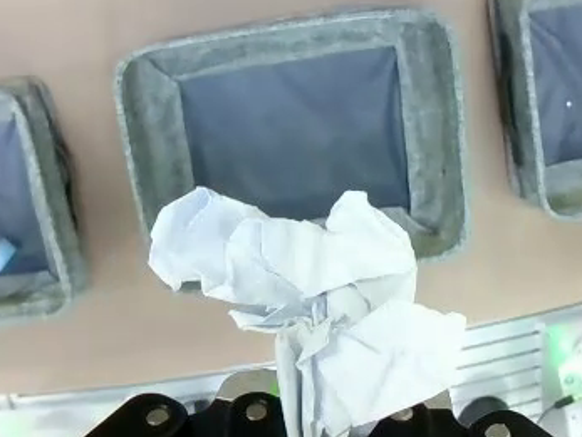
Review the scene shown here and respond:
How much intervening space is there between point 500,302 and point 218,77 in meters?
0.38

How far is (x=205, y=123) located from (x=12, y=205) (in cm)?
21.8

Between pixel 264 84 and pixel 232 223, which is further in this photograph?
pixel 264 84

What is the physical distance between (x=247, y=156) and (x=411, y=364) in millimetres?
476

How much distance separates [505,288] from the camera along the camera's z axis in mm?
631

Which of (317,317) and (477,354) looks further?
(477,354)

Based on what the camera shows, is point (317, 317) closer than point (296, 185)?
Yes

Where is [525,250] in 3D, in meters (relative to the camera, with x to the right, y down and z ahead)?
(0.251, 0.036, 0.619)

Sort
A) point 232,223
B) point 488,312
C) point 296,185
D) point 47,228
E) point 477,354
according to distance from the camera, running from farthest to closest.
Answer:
point 477,354, point 488,312, point 296,185, point 47,228, point 232,223

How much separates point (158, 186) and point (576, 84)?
1.398ft

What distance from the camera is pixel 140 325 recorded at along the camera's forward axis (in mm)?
627

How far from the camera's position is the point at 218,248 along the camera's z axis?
4.71 inches

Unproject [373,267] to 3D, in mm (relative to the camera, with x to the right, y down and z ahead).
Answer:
(15, 9, 112)

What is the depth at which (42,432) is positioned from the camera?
0.79 meters

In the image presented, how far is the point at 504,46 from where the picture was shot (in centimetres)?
53.5

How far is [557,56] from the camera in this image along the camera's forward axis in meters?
0.55

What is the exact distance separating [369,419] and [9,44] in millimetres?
560

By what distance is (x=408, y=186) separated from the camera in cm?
58.4

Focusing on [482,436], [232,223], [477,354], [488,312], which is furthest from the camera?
[477,354]

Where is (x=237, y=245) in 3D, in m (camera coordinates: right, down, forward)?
(-0.010, 0.005, 0.118)

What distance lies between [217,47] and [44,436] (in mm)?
592

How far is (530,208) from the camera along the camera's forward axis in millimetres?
605

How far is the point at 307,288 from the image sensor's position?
11.0cm
